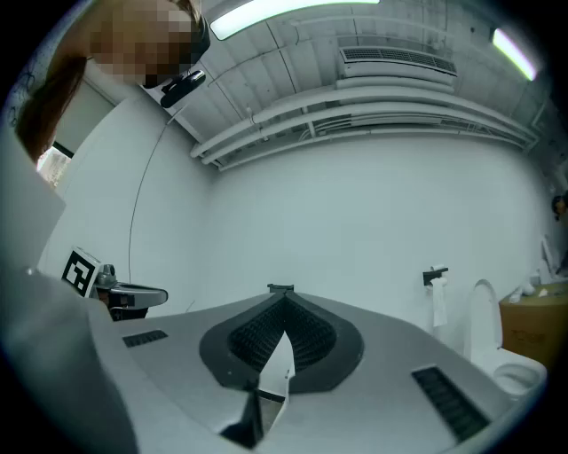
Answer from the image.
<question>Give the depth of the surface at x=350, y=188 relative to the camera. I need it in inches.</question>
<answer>41.0 in.</answer>
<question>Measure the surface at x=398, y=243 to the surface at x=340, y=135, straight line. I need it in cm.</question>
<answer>116.4 cm.</answer>
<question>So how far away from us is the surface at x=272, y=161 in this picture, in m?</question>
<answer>1.491 m.</answer>
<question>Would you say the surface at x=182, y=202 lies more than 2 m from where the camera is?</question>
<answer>No.</answer>
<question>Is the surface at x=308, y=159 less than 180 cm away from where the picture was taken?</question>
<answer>Yes.</answer>
